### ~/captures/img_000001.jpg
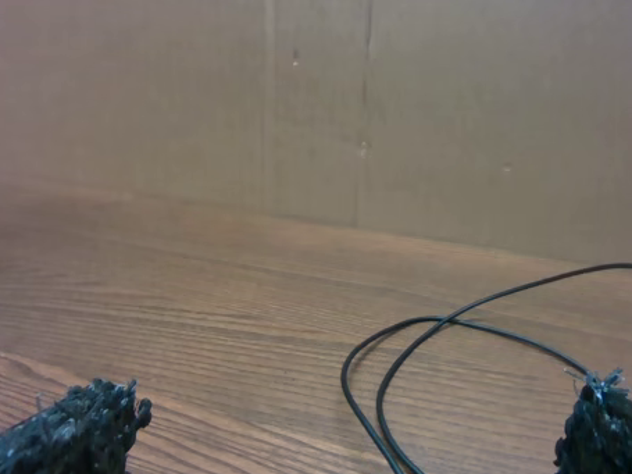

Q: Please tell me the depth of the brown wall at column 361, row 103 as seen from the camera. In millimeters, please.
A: Its depth is about 593mm.
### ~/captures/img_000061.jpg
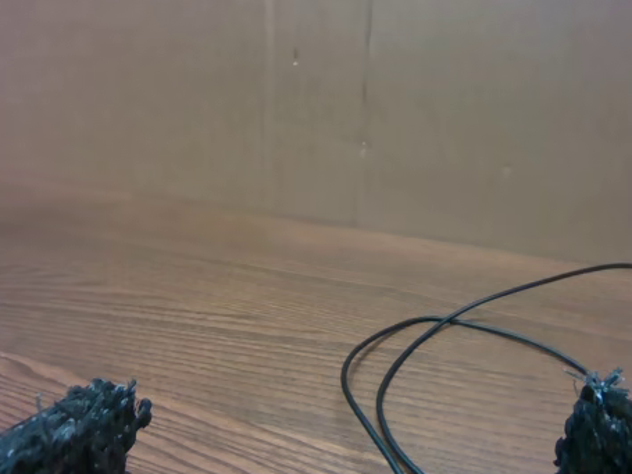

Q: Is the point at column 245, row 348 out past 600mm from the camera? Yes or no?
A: no
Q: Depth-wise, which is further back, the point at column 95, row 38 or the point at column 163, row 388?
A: The point at column 95, row 38 is the more distant one.
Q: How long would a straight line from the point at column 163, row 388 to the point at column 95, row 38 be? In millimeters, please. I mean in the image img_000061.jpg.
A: About 575mm.
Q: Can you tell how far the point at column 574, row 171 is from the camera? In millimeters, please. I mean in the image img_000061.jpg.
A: Its depth is about 524mm.
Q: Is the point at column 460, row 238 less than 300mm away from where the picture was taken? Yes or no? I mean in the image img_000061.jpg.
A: no
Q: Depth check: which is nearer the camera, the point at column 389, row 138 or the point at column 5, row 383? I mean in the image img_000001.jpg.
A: The point at column 5, row 383 is in front.
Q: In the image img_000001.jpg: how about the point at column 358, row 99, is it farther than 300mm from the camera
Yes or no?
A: yes
